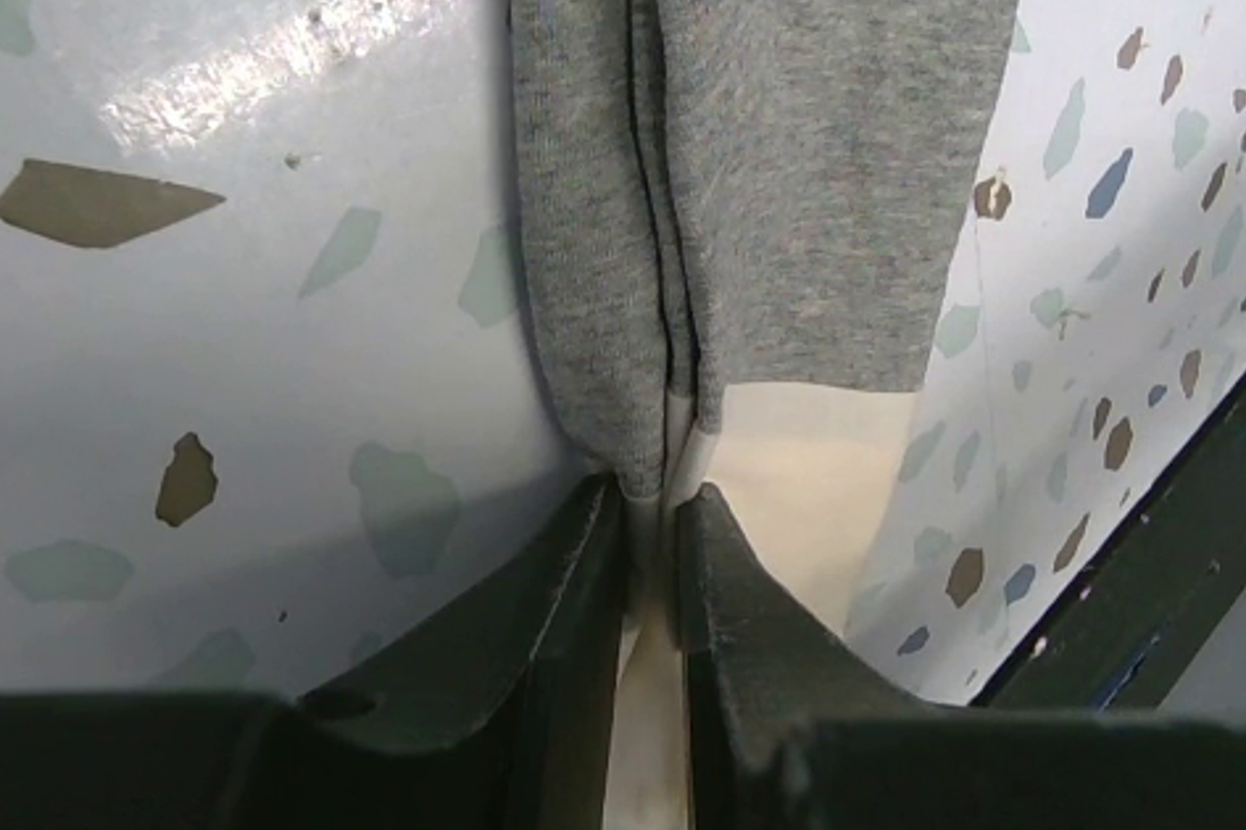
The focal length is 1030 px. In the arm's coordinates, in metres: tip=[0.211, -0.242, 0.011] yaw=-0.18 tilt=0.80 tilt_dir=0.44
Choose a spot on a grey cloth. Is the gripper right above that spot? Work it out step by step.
Grey cloth: pixel (767, 14)
Spot straight below the gripper: (648, 496)
Error right in the picture: about 0.016 m
Error up in the picture: about 0.066 m
Picture right, in the arm's axes = (cos(yaw), sin(yaw)) = (cos(-0.18), sin(-0.18)) = (0.984, -0.179)
Picture up, in the arm's axes = (-sin(yaw), cos(yaw)) = (0.179, 0.984)
Move = error right * picture right + error up * picture up = 0.016 * (0.984, -0.179) + 0.066 * (0.179, 0.984) = (0.028, 0.062) m
New position = tip + move = (0.211, -0.242) + (0.028, 0.062) = (0.239, -0.180) m
Length of the move = sqrt(0.028^2 + 0.062^2) = 0.068 m
Lined up (within 0.02 m)? 0.068 >= 0.02, so no
